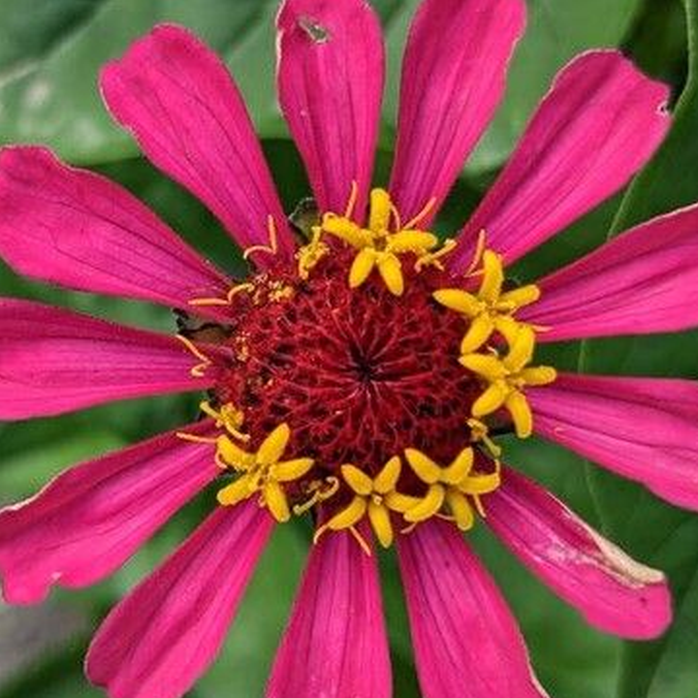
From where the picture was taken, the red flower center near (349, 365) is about 18.2 cm away.
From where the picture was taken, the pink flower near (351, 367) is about 18.2 cm away.
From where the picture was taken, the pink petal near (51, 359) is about 18.3 cm away.
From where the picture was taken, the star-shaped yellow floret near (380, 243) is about 18.4 cm away.
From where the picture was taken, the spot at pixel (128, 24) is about 19.9 cm away.
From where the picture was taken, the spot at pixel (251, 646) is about 24.4 cm away.
